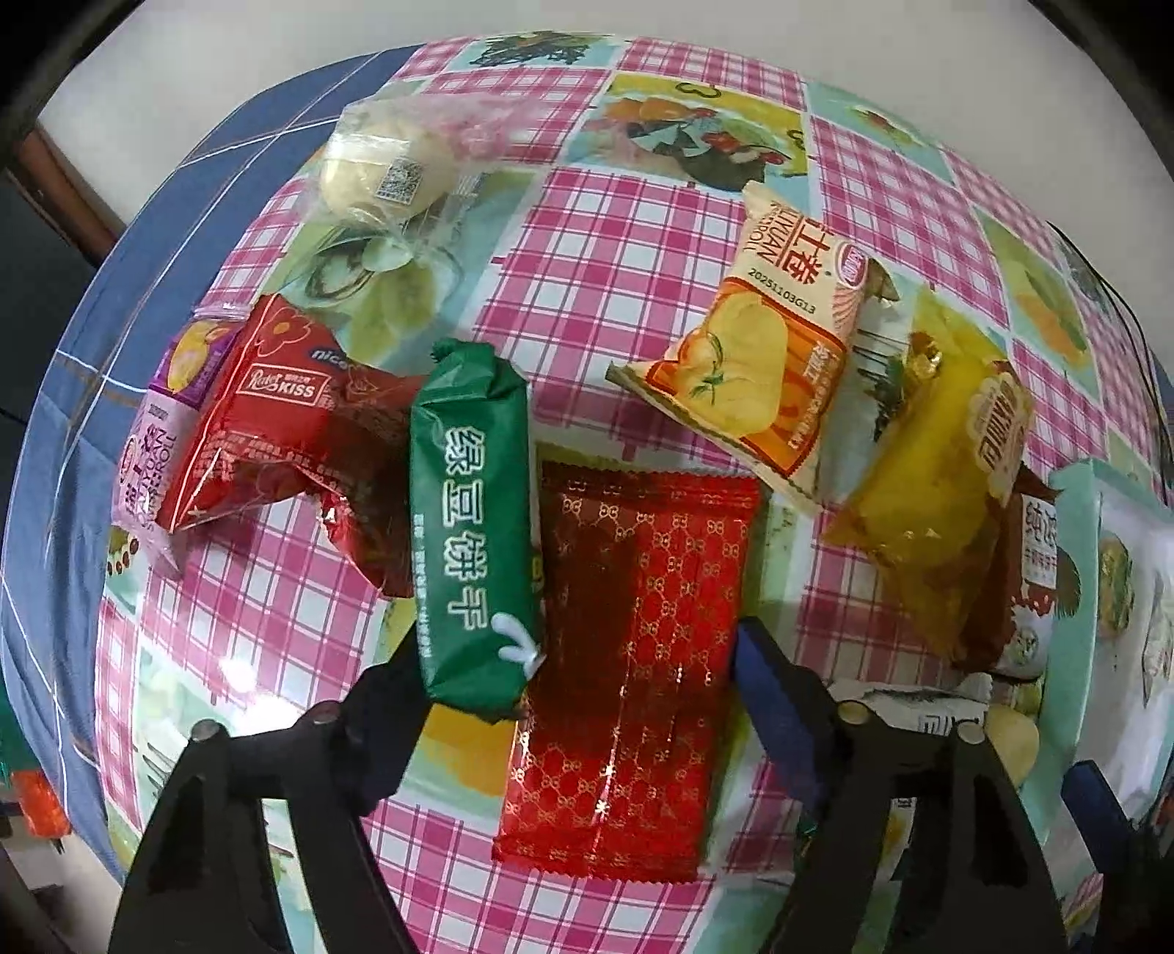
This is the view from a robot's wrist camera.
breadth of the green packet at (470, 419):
2.3 cm
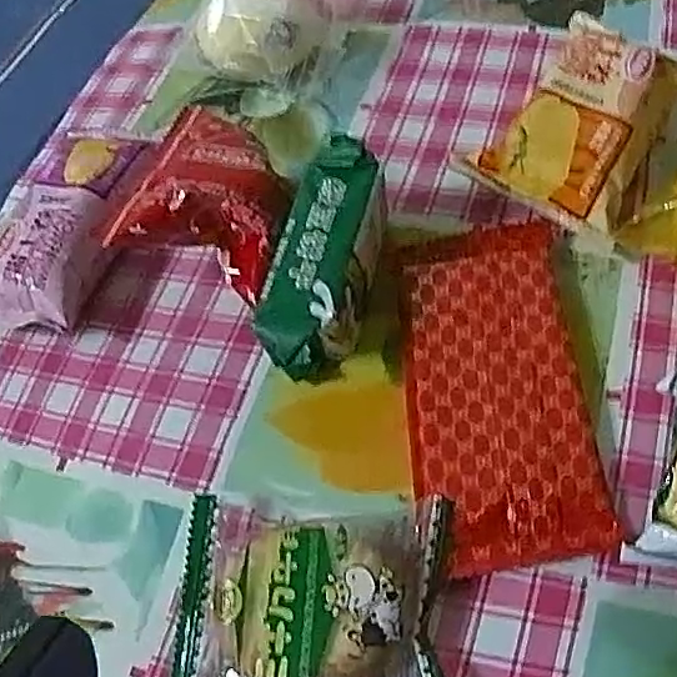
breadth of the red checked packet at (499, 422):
5.5 cm
